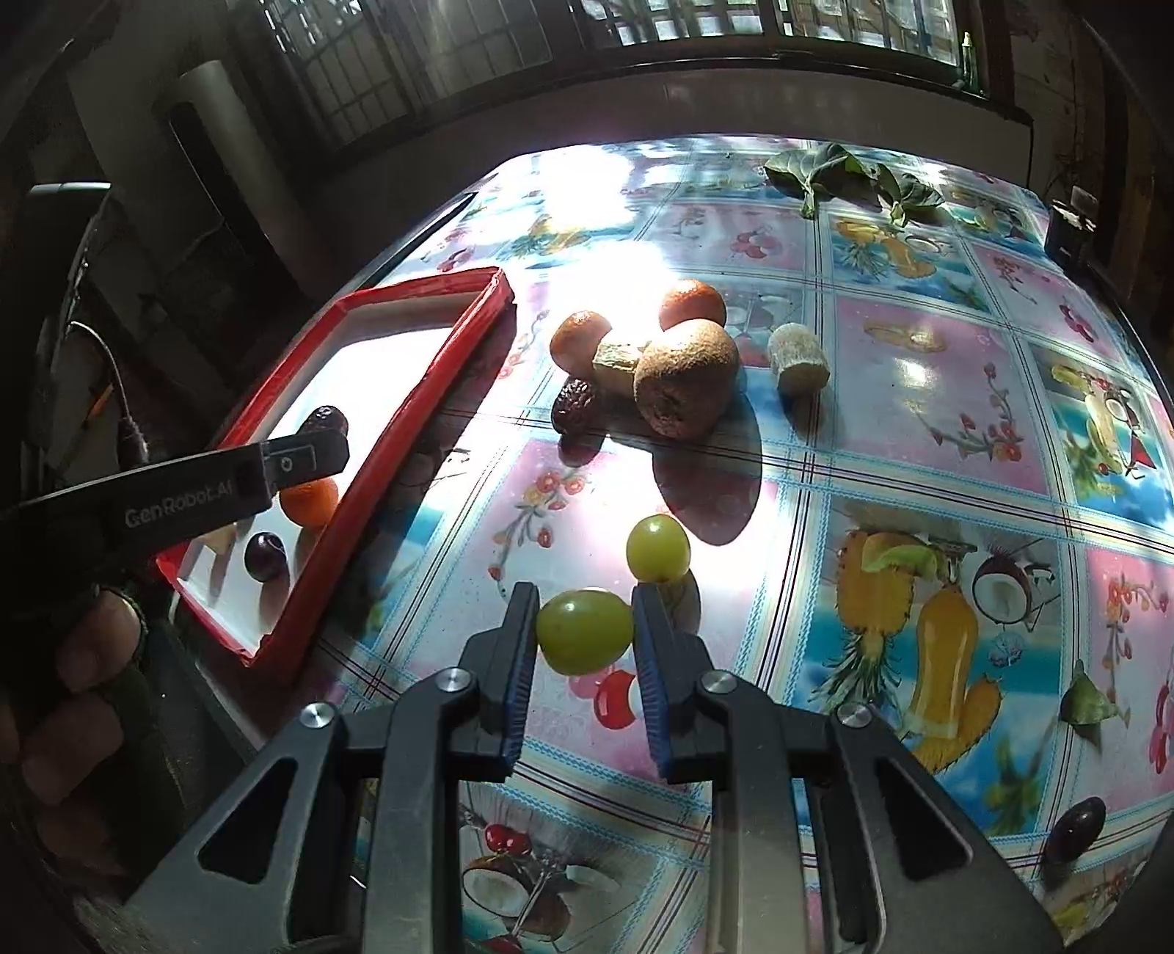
Depth of the green grape at (585, 627) from the viewer? [inches] No need to be exact.
=> The green grape at (585, 627) sits about 4 inches away.
How about the kiwi at (687, 372), does it exceed 4 inches across?
=> No.
Estimate the distance between the camera and the kiwi at (687, 372). [inches] No need to be exact.
=> It's roughly 7 inches from the lens.
